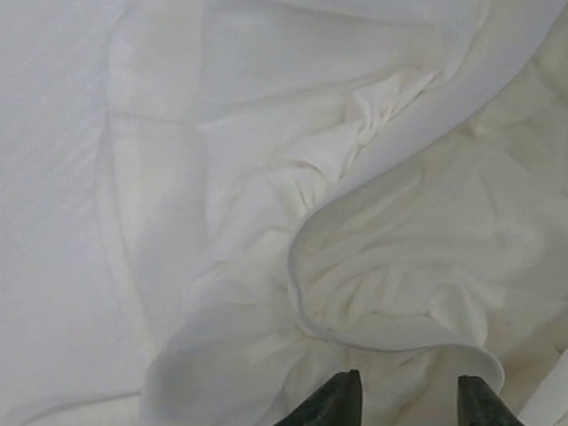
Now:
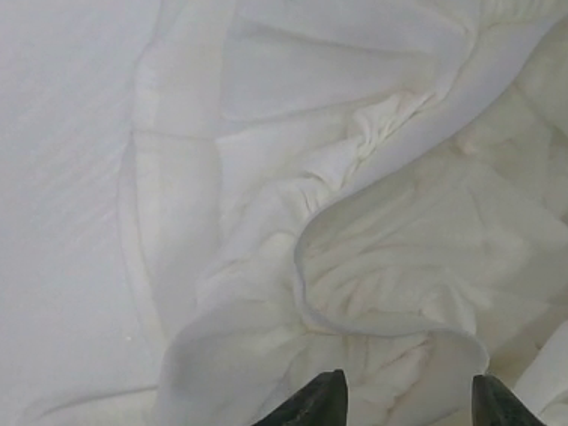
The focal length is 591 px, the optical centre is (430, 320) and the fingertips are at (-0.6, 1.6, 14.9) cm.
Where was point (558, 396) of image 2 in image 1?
out of view
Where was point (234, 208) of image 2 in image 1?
[221, 201]
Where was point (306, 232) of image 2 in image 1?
[303, 230]
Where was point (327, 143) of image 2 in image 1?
[323, 128]
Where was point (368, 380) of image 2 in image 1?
[371, 389]
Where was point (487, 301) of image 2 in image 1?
[500, 300]
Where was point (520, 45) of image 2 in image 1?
[540, 15]
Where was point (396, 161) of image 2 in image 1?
[403, 150]
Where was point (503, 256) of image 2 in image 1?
[518, 249]
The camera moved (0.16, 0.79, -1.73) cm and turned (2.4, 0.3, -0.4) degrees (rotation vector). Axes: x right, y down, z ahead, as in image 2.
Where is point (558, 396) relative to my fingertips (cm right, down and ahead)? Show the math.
In image 1: out of view, so can't triangulate
Depth ~ 18.0 cm
Right of the camera = (x - centre x) * depth / focal length = (558 - 430) * 18.0 / 591 = 3.9 cm
Down from the camera = (y - centre y) * depth / focal length = (396 - 320) * 18.0 / 591 = 2.3 cm
From the fingertips = (right, down, depth) - fingertips = (3.9, 2.3, 18.0) - (-0.6, 1.6, 14.9) = (4.5, 0.7, 3.1) cm
Between the fingers? no
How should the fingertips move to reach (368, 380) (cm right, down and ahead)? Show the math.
In image 1: (371, 389)
Lens distortion: small
With the camera's turn undone = (371, 389) rotated by (-2.4, -0.3, 0.4) degrees = (367, 414)
Shift in y = 414 - 380 = 34 px
Pixels from centre = 414 - 320 = 94 px
Depth = (focal length * move down - pixels from centre * move ahead) / shift = (591 * 0.79 - 94 * (-1.73)) / 34 = (466.89 - (-162.62)) / 34 = 629.51 / 34 = 18.5 cm
Right of the camera = (x - centre x) * depth / focal length = (368 - 430) * 18.5 / 591 = -1.9 cm
Down from the camera = (y - centre y) * depth / focal length = (380 - 320) * 18.5 / 591 = 1.9 cm
From the fingertips = (right, down, depth) - fingertips = (-1.9, 1.9, 18.5) - (-0.6, 1.6, 14.9) = (-1.3, 0.3, 3.6) cm
Between the fingers? no
